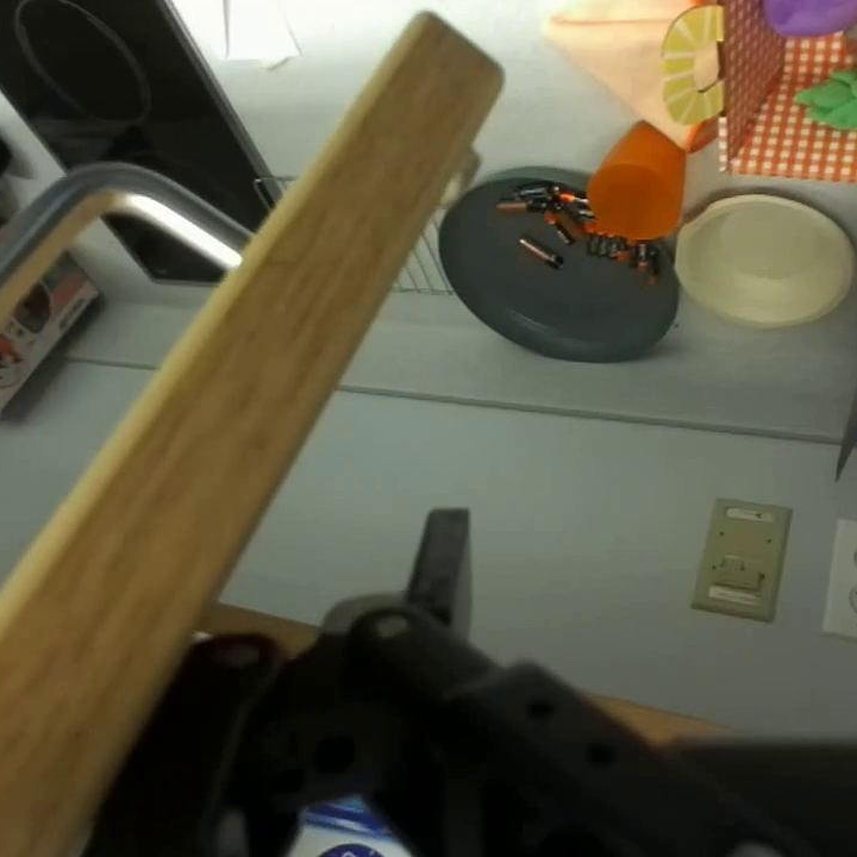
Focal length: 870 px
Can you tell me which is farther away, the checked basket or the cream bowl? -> The cream bowl
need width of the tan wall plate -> Roughly 73 mm
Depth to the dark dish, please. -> Roughly 978 mm
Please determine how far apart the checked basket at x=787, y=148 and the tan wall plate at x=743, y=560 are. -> Roughly 372 mm
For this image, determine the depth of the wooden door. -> Roughly 103 mm
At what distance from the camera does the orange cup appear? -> Roughly 723 mm
